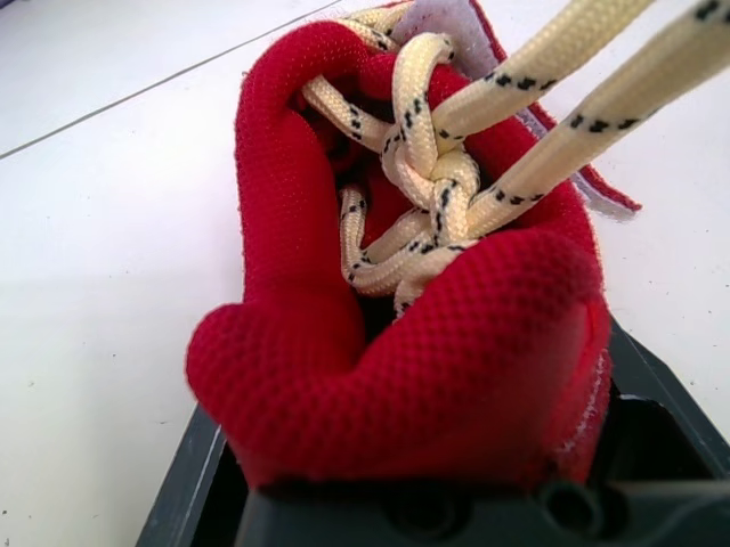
[request] Please verify whether the lens is less than 3.5 centimetres from the surface at (663, 64).
[reply] No.
[request] Tell me the distance from the viewpoint to the surface at (283, 79). Give it in cm.
[reply] 7.2
[request] How far from the surface at (454, 113) is the surface at (57, 136) in cm?
[reply] 22.4
[request] Is the surface at (347, 24) farther from the camera than the surface at (57, 136), or is it the other way around?
[reply] surface at (57, 136)
[request] In this picture, how far from the camera is the surface at (454, 113) in cm?
[reply] 6.5
